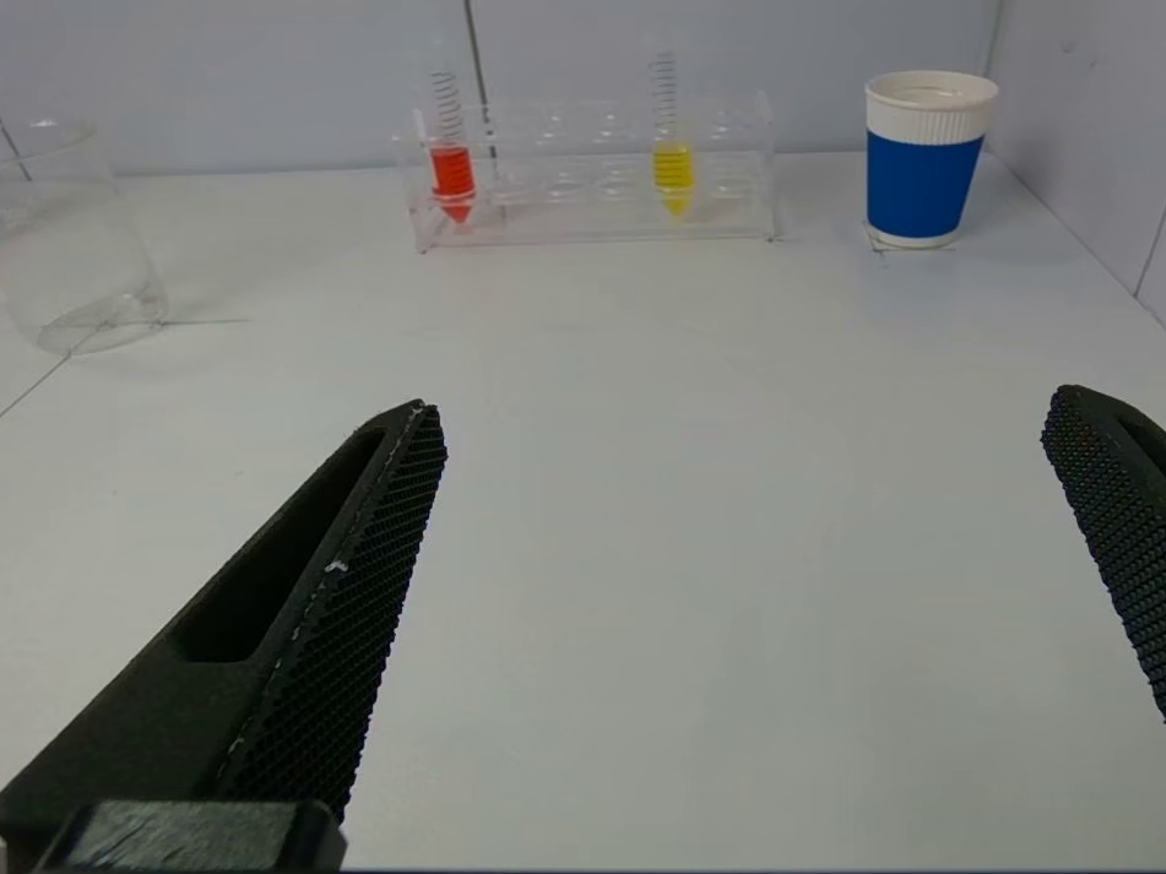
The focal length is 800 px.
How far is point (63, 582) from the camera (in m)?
0.298
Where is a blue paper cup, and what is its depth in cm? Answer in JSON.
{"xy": [929, 106], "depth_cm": 44.7}
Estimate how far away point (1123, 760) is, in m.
0.228
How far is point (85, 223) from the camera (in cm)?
41.1
